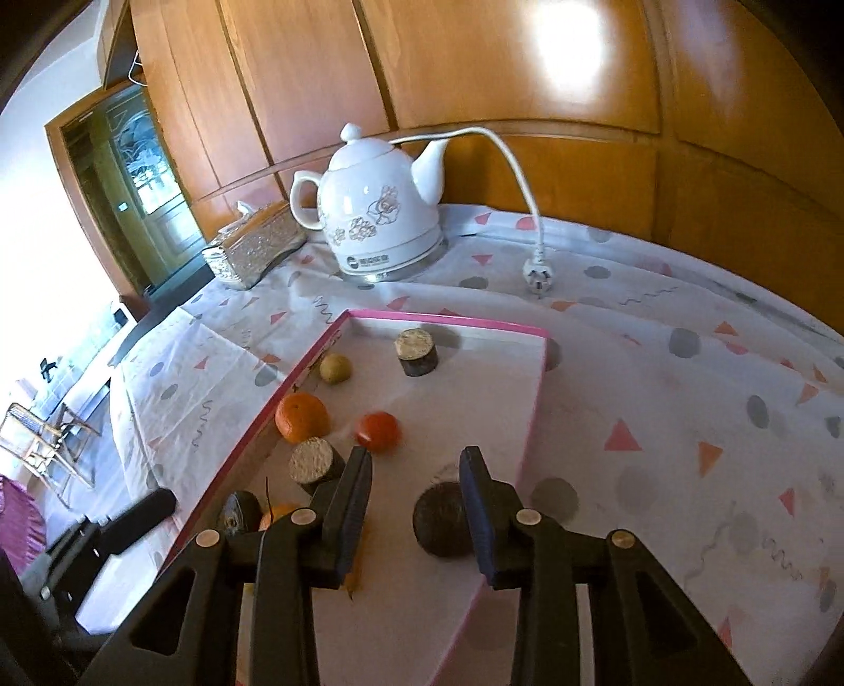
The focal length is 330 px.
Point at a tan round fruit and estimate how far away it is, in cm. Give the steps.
Position in the image: (335, 368)
Edge pixels: (319, 368), (352, 368)
Apparent span = 352 − 319 = 33 px
True span ≈ 2.8 cm
Depth = focal length × true span / apparent span = 330 × 2.8 / 33 = 28.0 cm
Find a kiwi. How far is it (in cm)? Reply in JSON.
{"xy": [441, 527], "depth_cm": 15.0}
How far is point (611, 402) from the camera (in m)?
0.202
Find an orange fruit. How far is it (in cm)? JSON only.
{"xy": [300, 413], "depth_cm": 21.7}
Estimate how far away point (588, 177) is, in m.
0.303
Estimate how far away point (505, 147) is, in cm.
26.9
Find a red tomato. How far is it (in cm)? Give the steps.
Position in the image: (379, 432)
Edge pixels: (355, 437), (399, 427)
Apparent span = √((399 − 355)² + (437 − 427)²) = 45 px
True span ≈ 3.0 cm
Depth = focal length × true span / apparent span = 330 × 3.0 / 45 = 22.0 cm
